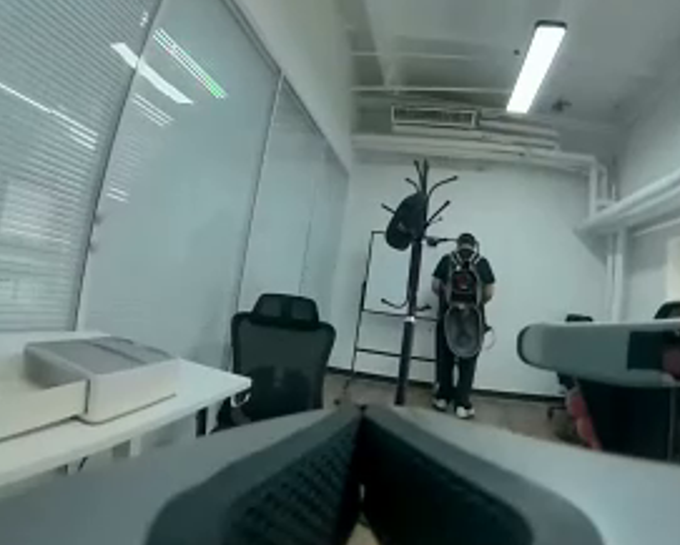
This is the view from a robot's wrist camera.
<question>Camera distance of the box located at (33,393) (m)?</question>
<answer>0.46m</answer>
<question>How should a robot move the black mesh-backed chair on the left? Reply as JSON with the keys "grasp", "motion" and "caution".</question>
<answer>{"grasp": "hold the top edge of the backrest firmly", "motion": "push or pull it slowly along the floor", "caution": "avoid bumping the white table beside it"}</answer>
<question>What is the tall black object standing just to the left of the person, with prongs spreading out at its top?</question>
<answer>A coat rack</answer>
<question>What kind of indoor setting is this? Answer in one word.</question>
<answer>Office</answer>
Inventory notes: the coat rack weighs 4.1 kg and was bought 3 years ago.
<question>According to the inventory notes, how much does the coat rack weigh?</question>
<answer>4.1 kg</answer>
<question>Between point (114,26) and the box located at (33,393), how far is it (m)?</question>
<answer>1.12m</answer>
